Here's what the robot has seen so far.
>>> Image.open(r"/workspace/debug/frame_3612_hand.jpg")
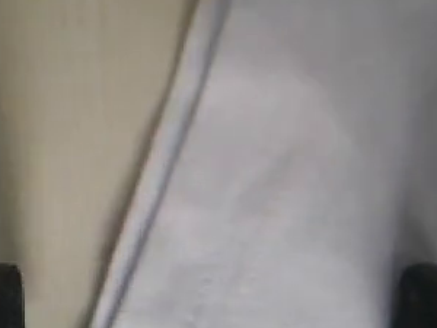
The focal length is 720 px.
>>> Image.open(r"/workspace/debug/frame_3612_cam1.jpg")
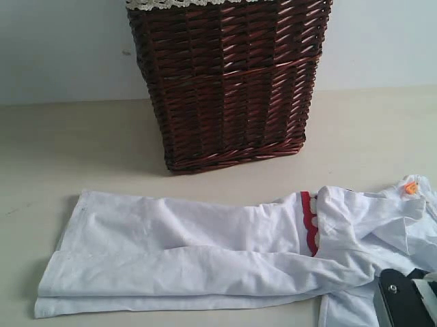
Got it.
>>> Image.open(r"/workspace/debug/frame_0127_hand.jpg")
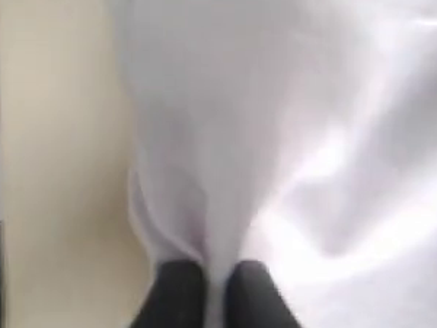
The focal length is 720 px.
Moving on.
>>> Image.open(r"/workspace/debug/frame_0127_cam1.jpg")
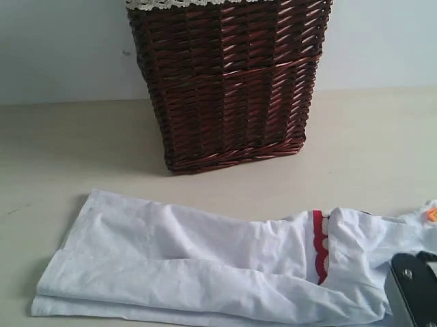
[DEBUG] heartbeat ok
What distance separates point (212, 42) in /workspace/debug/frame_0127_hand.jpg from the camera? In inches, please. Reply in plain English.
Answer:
Looks like 6.1 in.
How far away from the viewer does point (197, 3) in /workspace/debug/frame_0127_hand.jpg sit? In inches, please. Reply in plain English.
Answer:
Roughly 6.1 in from the viewpoint.
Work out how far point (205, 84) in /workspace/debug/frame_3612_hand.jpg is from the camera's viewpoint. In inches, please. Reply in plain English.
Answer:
Point (205, 84) in /workspace/debug/frame_3612_hand.jpg sits about 5.1 in away.
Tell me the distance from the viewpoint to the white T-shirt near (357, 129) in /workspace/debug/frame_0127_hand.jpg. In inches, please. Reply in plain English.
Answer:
The white T-shirt near (357, 129) in /workspace/debug/frame_0127_hand.jpg sits about 6.2 in away.
